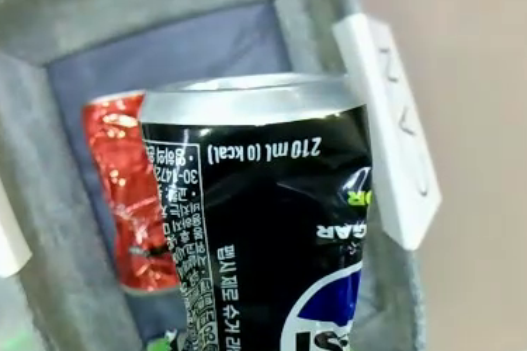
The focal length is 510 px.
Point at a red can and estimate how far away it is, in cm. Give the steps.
Position in the image: (127, 195)
Edge pixels: (110, 95), (148, 293)
Apparent size = √((148 − 110)² + (293 − 95)²) = 202 px
True size ≈ 12.4 cm
Depth = focal length × true size / apparent size = 510 × 12.4 / 202 = 31.3 cm
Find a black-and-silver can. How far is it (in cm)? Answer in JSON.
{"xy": [260, 323], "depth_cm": 10.8}
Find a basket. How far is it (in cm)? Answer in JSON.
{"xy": [51, 169], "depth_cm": 33.0}
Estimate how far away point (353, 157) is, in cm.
9.5
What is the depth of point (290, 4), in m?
0.31
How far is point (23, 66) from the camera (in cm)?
30.9
